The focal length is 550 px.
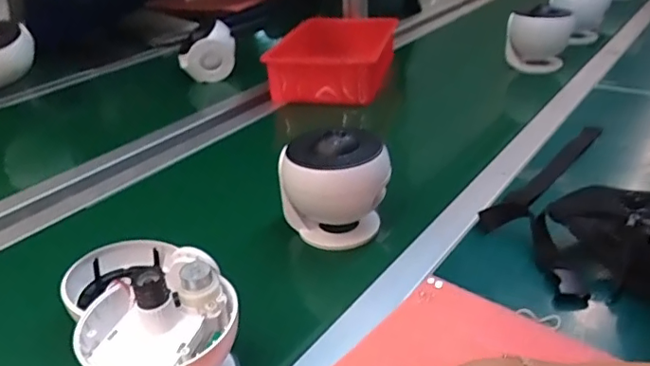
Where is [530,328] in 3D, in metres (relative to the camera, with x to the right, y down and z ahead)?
(0.174, 0.123, 0.464)

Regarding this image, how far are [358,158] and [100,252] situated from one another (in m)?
0.275

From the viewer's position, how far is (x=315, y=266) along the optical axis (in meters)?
0.652

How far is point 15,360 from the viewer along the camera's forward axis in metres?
0.488

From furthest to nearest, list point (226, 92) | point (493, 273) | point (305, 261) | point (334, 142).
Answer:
1. point (226, 92)
2. point (305, 261)
3. point (334, 142)
4. point (493, 273)

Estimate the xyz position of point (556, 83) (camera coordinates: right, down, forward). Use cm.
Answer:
(46.5, -19.9, 109.7)

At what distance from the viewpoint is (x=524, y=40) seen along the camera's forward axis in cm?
102.2

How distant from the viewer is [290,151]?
59.7cm

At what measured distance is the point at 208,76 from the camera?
1.163 metres

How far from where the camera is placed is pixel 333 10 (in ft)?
6.546

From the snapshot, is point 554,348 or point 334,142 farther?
point 334,142

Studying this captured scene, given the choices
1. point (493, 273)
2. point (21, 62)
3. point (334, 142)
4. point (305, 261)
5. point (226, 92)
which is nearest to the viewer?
point (493, 273)

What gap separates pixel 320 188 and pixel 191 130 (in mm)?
500

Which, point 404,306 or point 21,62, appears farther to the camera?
point 21,62

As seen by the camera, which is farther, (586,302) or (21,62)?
(21,62)

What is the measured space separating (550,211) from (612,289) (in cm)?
9.1

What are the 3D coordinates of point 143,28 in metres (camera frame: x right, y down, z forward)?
(-0.512, -0.434, 1.541)

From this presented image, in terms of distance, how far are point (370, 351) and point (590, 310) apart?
0.679 ft

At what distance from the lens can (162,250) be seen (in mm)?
563

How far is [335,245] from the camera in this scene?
60.0 cm

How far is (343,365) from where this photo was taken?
17.34 inches

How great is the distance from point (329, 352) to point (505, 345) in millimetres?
153

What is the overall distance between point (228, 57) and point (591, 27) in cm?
75.8
